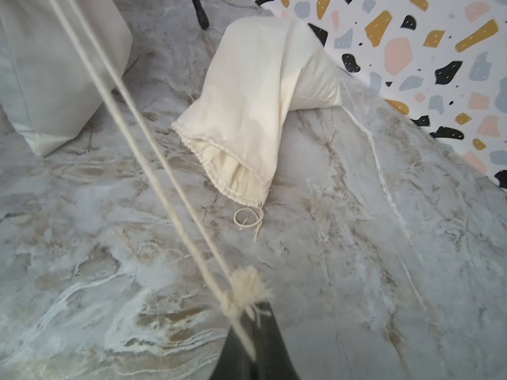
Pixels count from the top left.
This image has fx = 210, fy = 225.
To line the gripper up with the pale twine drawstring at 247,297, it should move 0.4 cm to the left and 1.0 cm up.
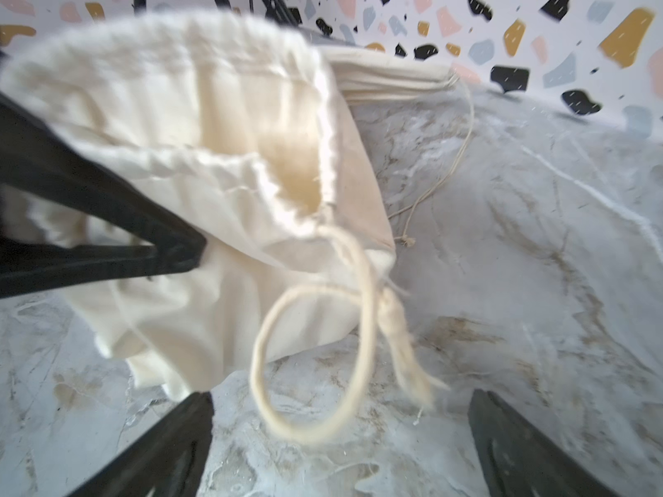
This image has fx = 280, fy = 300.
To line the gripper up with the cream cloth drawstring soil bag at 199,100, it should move 4.2 cm to the left and 8.7 cm up.
